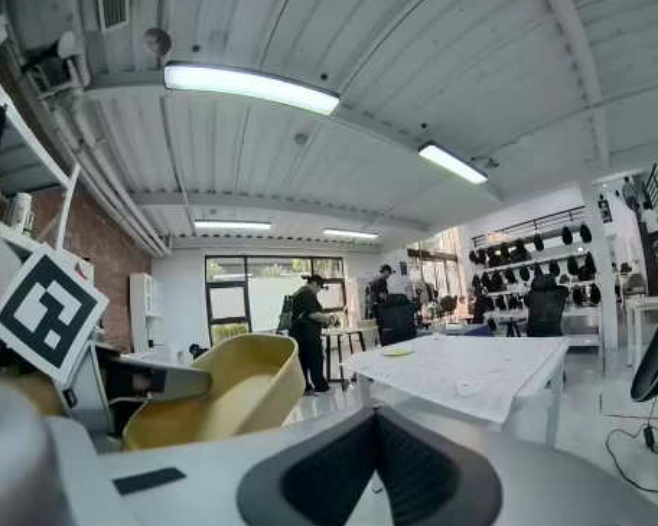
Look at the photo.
(1) I'd like to know the distance between point (481,280) and point (364,323). Report lengths in m. Tell me briefly.
Solution: A straight line from point (481,280) to point (364,323) would be 2.20m long.
(2) Estimate the true distance between point (225,143) and point (204,275). Report lengths in m. Tell me briefly.
Solution: The straight-line distance between point (225,143) and point (204,275) is 3.46m.
(3) depth from camera for point (459,118)
Report lengths in m. Tell me briefly.
Solution: The estimated depth of point (459,118) from the camera is 1.95m.
(4) Distance from camera: which is greater, point (204,275) or point (364,323)? Tell me briefly.
Solution: When point (204,275) and point (364,323) are compared by camera distance, the farther is point (204,275).
